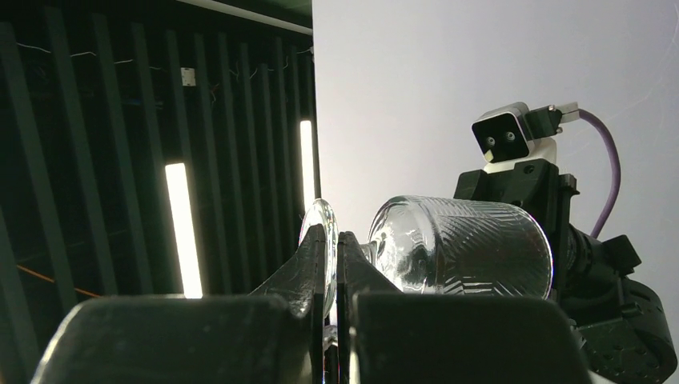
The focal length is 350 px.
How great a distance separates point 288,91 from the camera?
7.447ft

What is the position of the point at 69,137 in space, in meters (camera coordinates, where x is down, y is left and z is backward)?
(-0.231, 1.128, -1.418)

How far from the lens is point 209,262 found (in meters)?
1.927

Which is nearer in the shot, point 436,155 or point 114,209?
point 436,155

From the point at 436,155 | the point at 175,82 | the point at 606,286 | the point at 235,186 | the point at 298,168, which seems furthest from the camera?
the point at 298,168

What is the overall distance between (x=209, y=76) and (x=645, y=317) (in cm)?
193.5

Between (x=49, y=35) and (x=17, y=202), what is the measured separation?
2.145 ft

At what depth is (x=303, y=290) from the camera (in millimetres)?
78

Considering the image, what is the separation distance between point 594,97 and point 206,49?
1.754m

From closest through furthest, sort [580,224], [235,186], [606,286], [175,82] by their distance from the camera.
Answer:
1. [606,286]
2. [580,224]
3. [175,82]
4. [235,186]

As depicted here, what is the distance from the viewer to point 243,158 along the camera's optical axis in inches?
81.19

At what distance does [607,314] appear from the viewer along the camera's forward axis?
10.89 inches

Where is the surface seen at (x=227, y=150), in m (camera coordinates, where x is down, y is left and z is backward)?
(-0.235, 0.638, -1.927)

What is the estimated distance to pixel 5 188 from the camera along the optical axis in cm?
128.7

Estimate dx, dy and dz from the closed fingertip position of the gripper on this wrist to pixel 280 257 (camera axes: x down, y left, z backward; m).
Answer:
(0.428, 0.418, -2.246)

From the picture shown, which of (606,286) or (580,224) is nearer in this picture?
(606,286)

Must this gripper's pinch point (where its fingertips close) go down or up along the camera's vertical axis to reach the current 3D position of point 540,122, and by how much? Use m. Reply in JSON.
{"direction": "up", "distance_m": 0.072}

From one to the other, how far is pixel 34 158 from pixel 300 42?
1569 mm

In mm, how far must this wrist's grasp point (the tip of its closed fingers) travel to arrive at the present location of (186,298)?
116

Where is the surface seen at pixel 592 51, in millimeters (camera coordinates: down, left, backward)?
(-220, -391, -533)

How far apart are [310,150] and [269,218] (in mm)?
582

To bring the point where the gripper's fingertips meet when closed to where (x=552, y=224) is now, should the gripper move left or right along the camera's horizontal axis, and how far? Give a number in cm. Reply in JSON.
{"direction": "right", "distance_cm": 14.5}

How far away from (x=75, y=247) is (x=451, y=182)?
1597mm

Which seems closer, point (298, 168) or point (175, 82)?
point (175, 82)

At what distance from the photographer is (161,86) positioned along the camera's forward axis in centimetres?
162.3

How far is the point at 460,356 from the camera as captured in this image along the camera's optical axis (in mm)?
30

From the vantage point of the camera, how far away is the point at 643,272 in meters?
0.562
